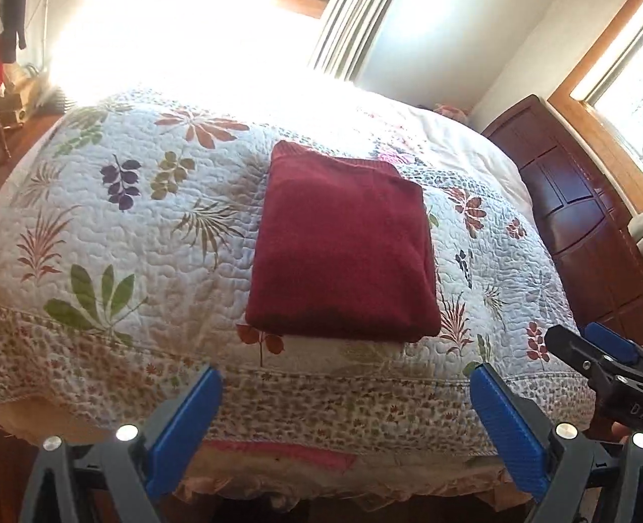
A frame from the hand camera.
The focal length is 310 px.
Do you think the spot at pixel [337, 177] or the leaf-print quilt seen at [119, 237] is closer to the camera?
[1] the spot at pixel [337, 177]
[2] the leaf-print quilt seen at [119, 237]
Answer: [2]
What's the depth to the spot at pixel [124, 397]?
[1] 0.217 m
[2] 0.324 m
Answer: [2]
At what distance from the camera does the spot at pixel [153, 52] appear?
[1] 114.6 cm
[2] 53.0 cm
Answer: [1]
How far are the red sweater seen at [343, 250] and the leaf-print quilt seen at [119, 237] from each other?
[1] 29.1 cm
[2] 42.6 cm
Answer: [1]
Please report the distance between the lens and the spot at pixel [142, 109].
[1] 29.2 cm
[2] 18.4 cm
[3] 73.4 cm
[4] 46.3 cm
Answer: [4]
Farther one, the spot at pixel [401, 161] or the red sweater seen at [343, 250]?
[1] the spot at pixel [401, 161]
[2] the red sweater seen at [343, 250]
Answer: [1]
